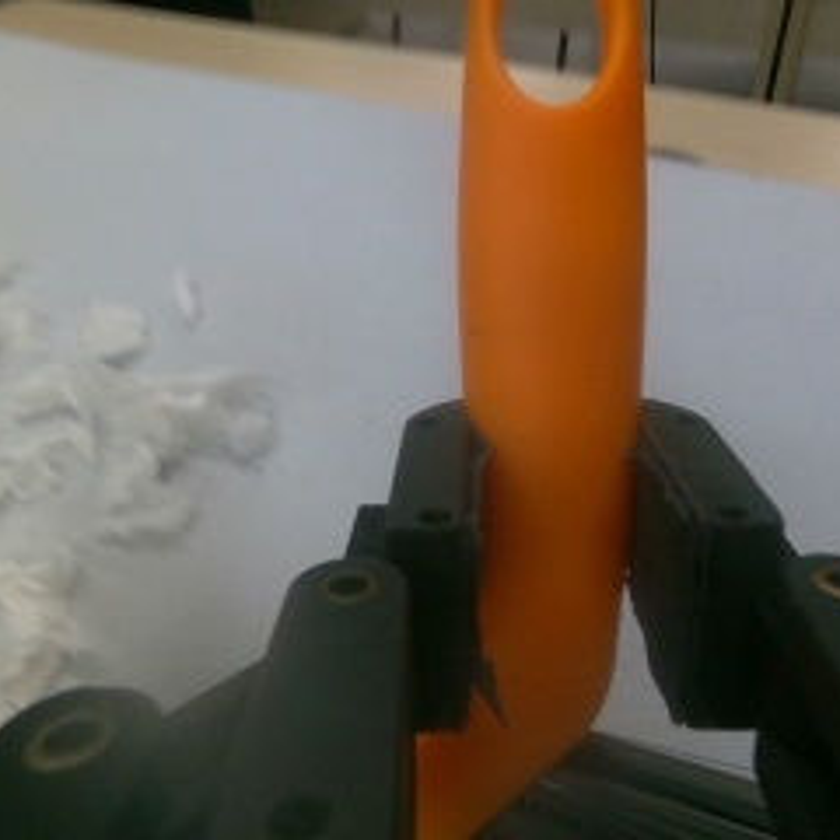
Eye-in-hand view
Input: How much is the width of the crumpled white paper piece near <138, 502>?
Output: Approx. 2.4 cm.
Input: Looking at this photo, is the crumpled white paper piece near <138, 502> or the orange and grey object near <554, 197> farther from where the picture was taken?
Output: The crumpled white paper piece.
